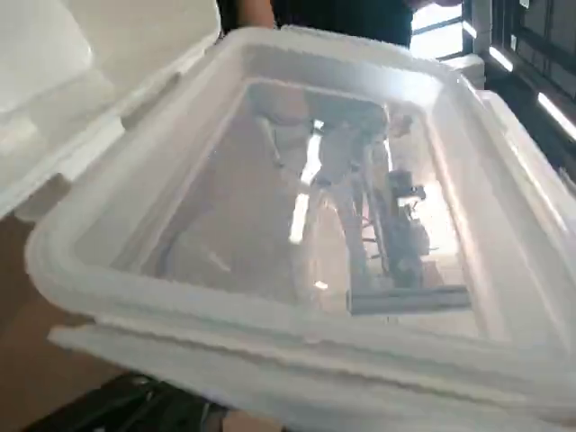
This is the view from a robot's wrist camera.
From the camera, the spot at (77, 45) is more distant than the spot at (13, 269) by 55 mm.
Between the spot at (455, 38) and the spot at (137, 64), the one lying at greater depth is the spot at (455, 38).
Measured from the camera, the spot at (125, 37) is 245 mm away.
